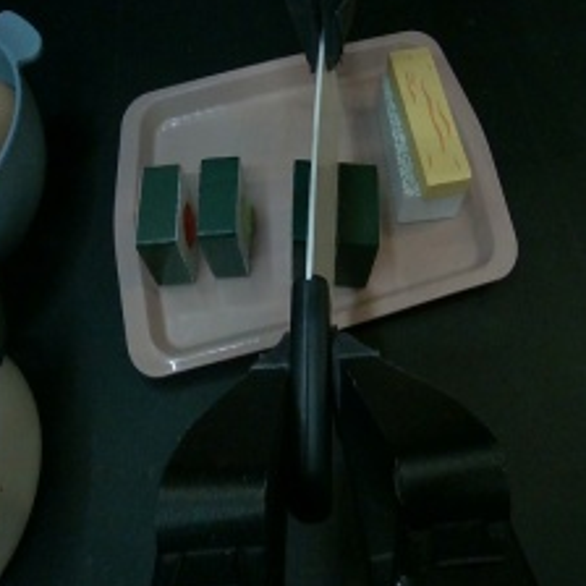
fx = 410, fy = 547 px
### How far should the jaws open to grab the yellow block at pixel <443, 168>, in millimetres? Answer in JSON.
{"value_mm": 32}

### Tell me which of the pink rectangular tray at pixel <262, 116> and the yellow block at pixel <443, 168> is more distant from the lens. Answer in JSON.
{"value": "pink rectangular tray"}

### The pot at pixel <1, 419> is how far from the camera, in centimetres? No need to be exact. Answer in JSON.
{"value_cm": 20}

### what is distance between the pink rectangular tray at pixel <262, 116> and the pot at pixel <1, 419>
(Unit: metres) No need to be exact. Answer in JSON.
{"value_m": 0.22}

